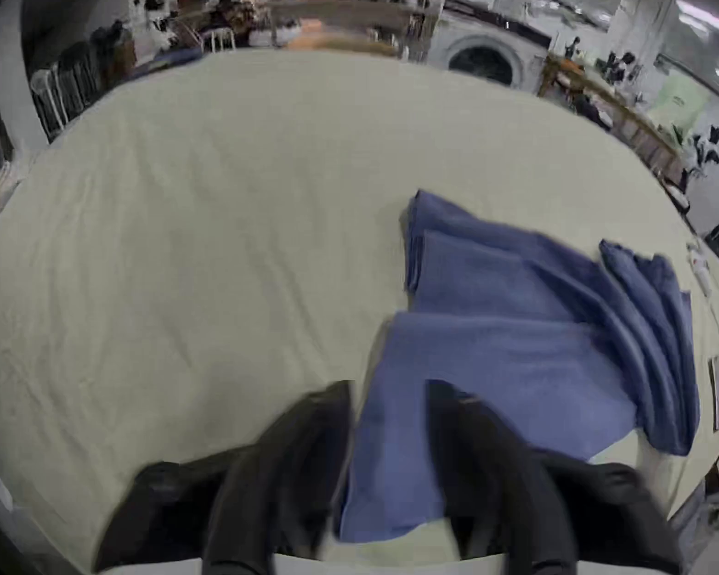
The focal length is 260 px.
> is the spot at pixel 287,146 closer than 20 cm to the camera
no
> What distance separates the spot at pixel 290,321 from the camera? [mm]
184 mm
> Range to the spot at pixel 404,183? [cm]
25.8 cm
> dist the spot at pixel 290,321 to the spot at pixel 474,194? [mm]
236 mm
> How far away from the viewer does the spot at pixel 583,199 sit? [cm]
30.2 cm
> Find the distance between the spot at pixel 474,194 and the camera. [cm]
26.4 cm
